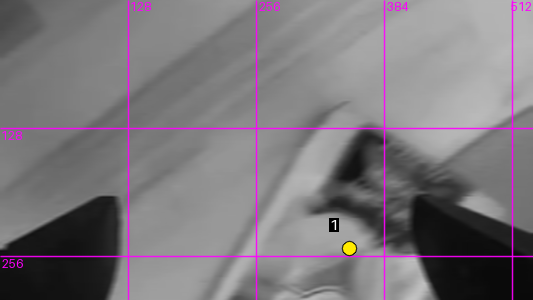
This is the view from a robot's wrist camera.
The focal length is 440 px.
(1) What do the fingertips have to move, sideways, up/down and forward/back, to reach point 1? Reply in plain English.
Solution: Looks like 2.5cm right, 1.8cm down and 1.3cm forward.
